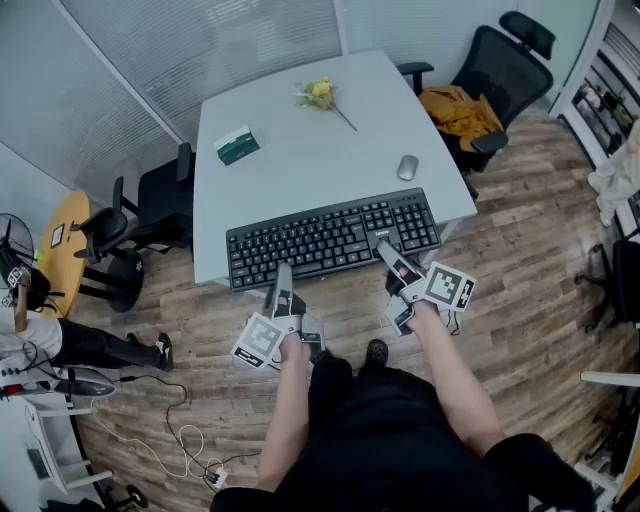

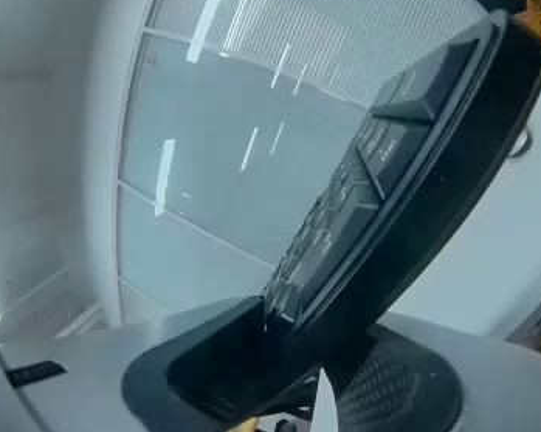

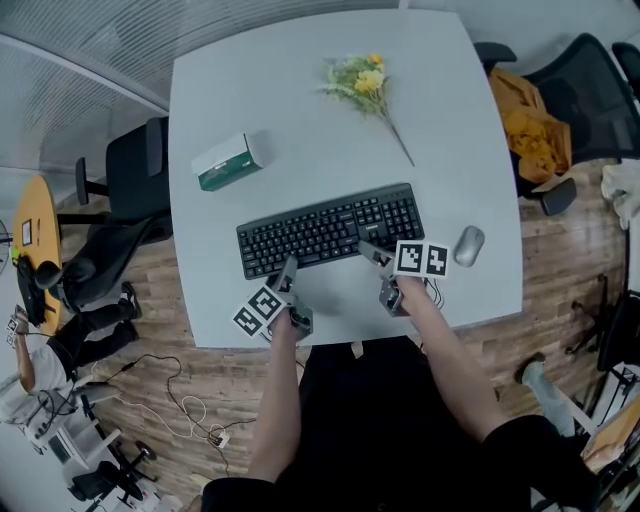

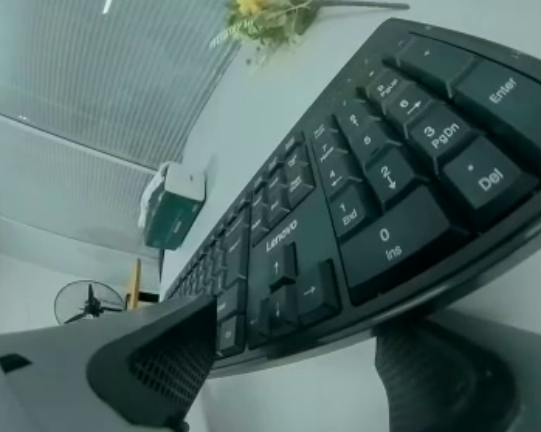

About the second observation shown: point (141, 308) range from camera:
2.23 m.
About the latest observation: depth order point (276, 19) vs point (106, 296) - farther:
Point (106, 296).
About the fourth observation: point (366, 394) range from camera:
0.11 m.
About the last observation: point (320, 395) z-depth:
0.13 m.
